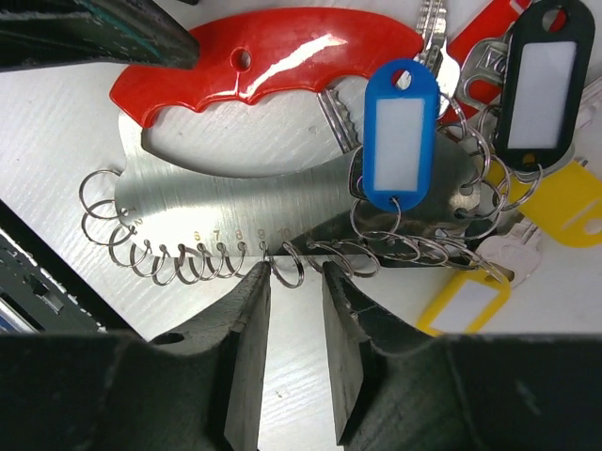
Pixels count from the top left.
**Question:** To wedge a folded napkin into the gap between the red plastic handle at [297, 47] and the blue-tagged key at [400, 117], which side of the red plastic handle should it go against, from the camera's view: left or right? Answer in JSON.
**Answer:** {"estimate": "right"}

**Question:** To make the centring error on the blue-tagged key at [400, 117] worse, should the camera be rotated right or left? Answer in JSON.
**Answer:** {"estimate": "left"}

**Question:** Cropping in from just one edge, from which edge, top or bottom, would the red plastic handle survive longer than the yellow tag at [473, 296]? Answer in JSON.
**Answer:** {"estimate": "bottom"}

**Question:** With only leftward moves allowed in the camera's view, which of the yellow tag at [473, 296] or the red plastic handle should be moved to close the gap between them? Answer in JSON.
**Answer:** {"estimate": "the yellow tag"}

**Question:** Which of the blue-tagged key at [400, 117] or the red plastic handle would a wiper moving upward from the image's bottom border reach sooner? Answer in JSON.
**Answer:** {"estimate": "the blue-tagged key"}

